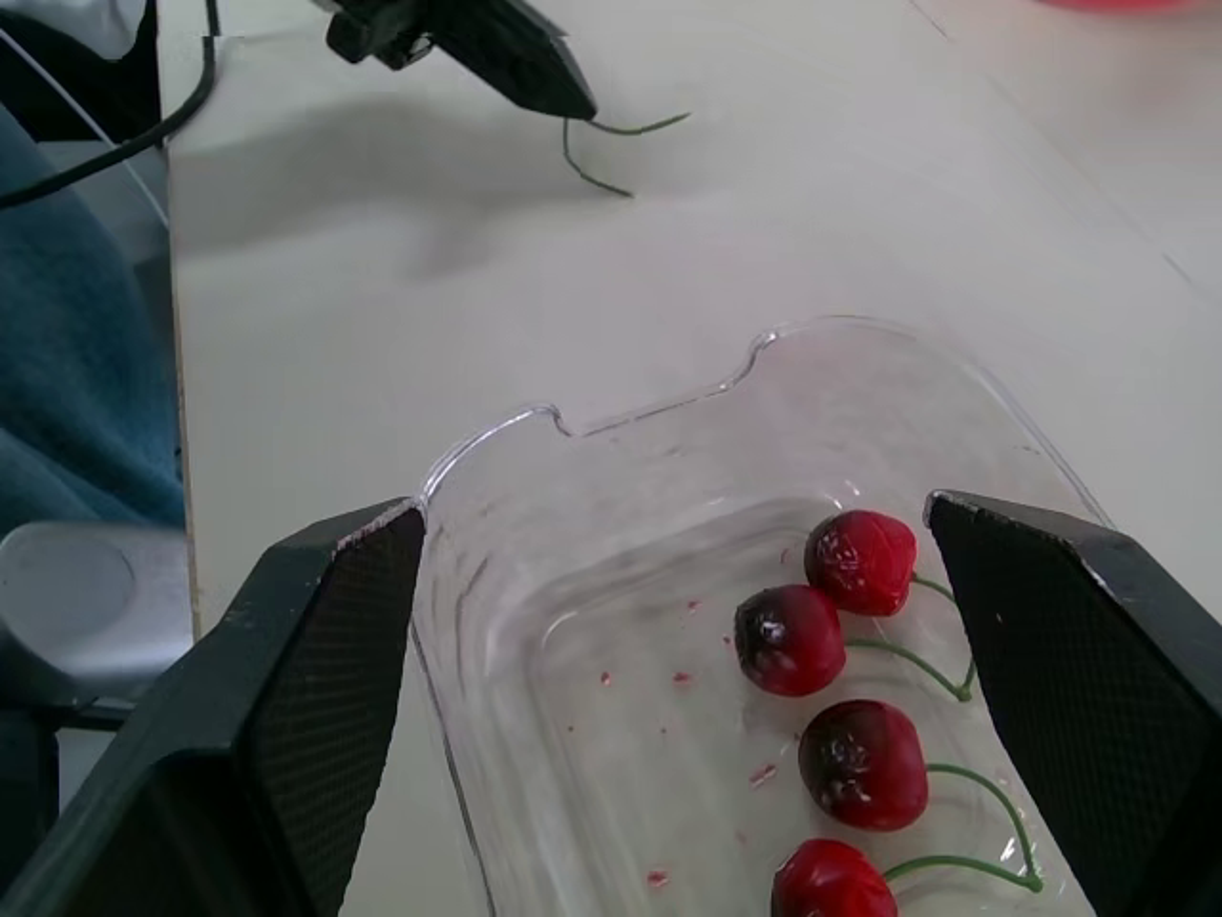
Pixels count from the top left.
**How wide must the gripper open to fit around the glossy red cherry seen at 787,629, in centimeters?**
2.9 cm.

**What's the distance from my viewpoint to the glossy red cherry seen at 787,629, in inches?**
8.0 in.

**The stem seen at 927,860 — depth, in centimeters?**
19.4 cm.

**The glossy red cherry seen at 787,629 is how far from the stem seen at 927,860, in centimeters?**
6.8 cm.

